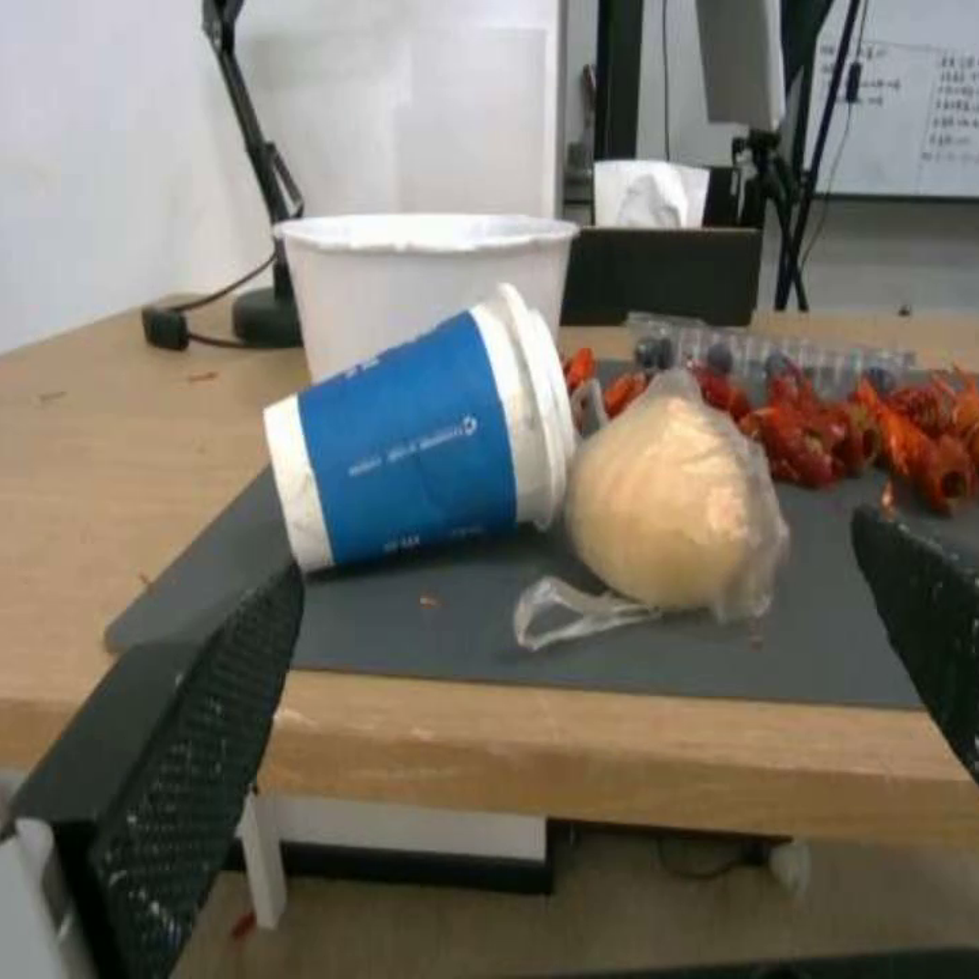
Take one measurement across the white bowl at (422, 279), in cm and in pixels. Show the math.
Physical span ≈ 18.8 cm
Edge pixels: (298, 302), (568, 253)
Span in the image = √((568 - 298)² + (302 - 253)²) = 274 px
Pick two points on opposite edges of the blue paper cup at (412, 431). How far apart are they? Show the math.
Physical span ≈ 12.4 cm
Edge pixels: (273, 464), (565, 396)
Span in the image = √((565 - 273)² + (464 - 396)²) = 300 px
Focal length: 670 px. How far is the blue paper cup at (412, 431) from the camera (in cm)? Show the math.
Distance from the camera = focal length × physical span / span in the image = 670 × 12.4 / 300 = 27.7 cm
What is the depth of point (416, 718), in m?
0.221
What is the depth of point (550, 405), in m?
0.278
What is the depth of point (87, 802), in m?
0.068
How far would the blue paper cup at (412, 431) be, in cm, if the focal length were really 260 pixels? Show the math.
Distance from the camera = focal length × physical span / span in the image = 260 × 12.4 / 300 = 10.7 cm
